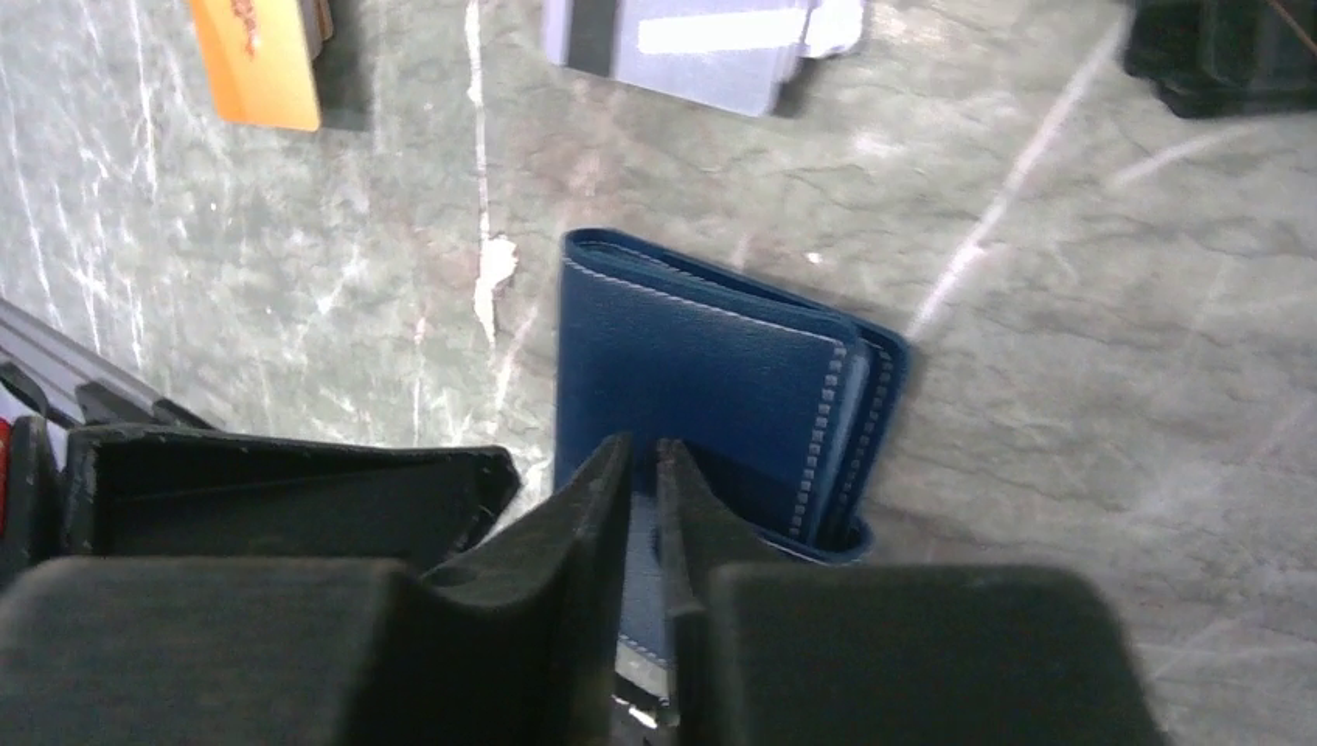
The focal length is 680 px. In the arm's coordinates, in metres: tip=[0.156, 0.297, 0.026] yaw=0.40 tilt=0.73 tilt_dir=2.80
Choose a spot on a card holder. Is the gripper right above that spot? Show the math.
Card holder: pixel (705, 358)
Where the gripper would land: (692, 419)
Error right in the picture ≈ 0.014 m
Error up in the picture ≈ 0.026 m
Picture right, in the arm's axes = (cos(yaw), sin(yaw)) = (cos(0.40), sin(0.40)) = (0.921, 0.389)
Picture up, in the arm's axes = (-sin(yaw), cos(yaw)) = (-0.389, 0.921)
Move = error right × picture right + error up × picture up = 0.014 × (0.921, 0.389) + 0.026 × (-0.389, 0.921) = (0.003, 0.029) m
Goal = tip + move = (0.156, 0.297) + (0.003, 0.029) = (0.159, 0.326) m
Length of the move = √(0.003² + 0.029²) = 0.029 m
Lined up (within 0.02 m)? 0.029 ≥ 0.02, so no
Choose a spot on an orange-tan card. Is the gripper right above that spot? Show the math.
Orange-tan card: pixel (263, 38)
Where the gripper would land: (692, 419)
Error right in the picture ≈ -0.130 m
Error up in the picture ≈ 0.089 m
Picture right, in the arm's axes = (cos(yaw), sin(yaw)) = (cos(0.40), sin(0.40)) = (0.921, 0.389)
Picture up, in the arm's axes = (-sin(yaw), cos(yaw)) = (-0.389, 0.921)
Move = error right × picture right + error up × picture up = -0.130 × (0.921, 0.389) + 0.089 × (-0.389, 0.921) = (-0.154, 0.031) m
Goal = tip + move = (0.156, 0.297) + (-0.154, 0.031) = (0.002, 0.328) m
Length of the move = √((-0.154)² + 0.031²) = 0.157 m
Lined up (within 0.02 m)? 0.157 ≥ 0.02, so no
